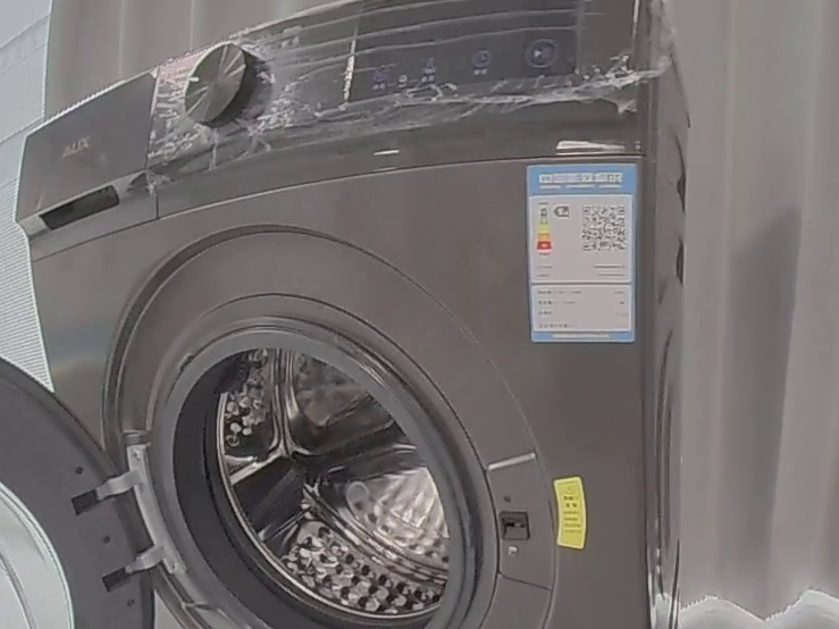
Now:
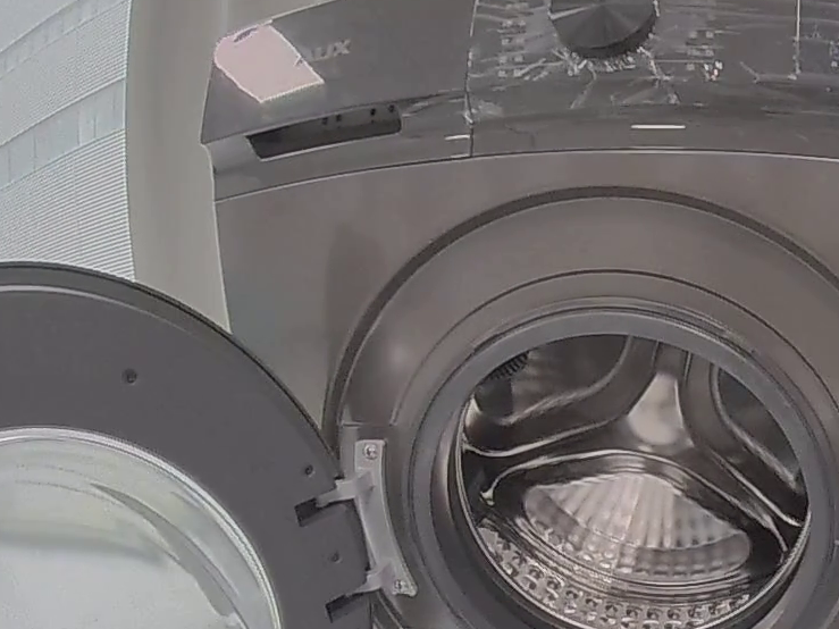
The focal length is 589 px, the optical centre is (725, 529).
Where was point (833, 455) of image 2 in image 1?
[453, 442]
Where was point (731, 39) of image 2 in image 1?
[303, 86]
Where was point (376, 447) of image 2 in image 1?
[140, 451]
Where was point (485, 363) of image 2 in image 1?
[188, 380]
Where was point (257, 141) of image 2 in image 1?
[46, 218]
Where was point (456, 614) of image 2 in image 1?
[214, 591]
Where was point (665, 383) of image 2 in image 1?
hidden
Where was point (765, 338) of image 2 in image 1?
[371, 339]
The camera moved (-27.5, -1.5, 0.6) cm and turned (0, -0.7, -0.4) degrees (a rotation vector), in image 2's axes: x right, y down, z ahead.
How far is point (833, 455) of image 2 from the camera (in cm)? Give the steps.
Same point in image 1: (453, 442)
Lens distortion: too large to triangulate
Estimated depth: about 40.7 cm
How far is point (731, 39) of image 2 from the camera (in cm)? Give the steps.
Same point in image 1: (303, 86)
Lens distortion: too large to triangulate
Estimated depth: about 27.6 cm
